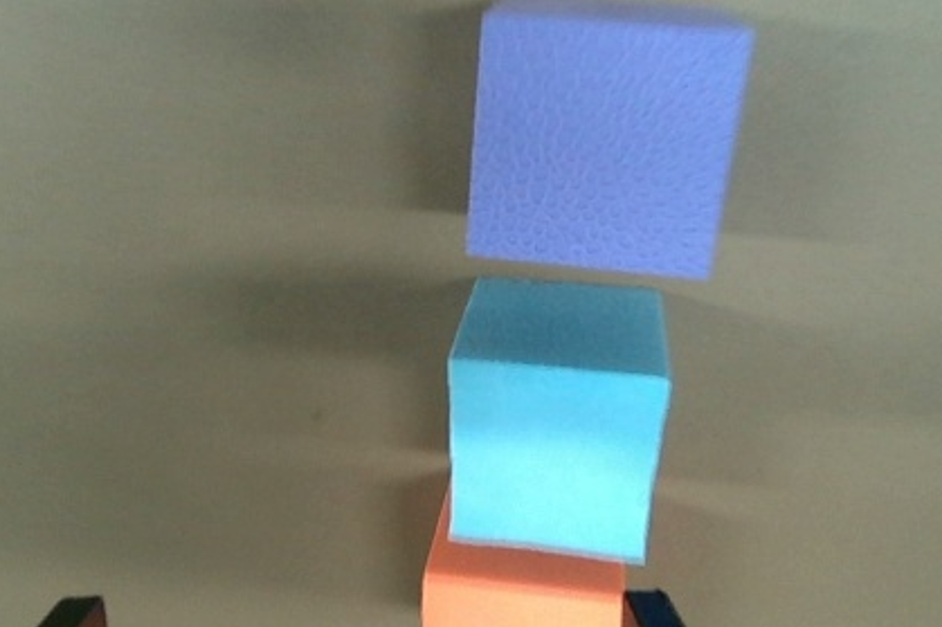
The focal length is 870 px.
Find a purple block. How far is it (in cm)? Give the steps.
Location: (610, 102)
Edge pixels: (475, 123), (733, 147)
Size in the image = sqrt((733 - 475)**2 + (147 - 123)**2) = 259 px
Physical size ~ 6.0 cm
Distance = focal length * physical size / size in the image = 870 * 6.0 / 259 = 20.2 cm
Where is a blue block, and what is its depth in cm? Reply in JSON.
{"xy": [560, 383], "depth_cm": 23.4}
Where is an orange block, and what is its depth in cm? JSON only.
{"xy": [520, 623], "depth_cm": 27.1}
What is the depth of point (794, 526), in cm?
30.9
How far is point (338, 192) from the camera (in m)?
0.290
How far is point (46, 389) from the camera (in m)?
0.347
